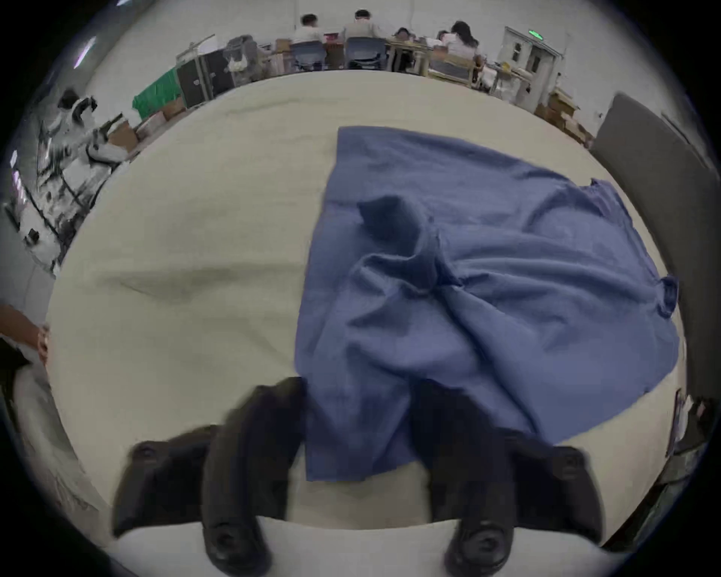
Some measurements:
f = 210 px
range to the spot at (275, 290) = 13.1 cm.
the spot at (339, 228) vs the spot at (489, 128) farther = The spot at (489, 128).
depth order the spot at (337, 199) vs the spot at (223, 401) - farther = The spot at (337, 199).
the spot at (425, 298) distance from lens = 16.5 cm.
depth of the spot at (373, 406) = 12.1 cm.
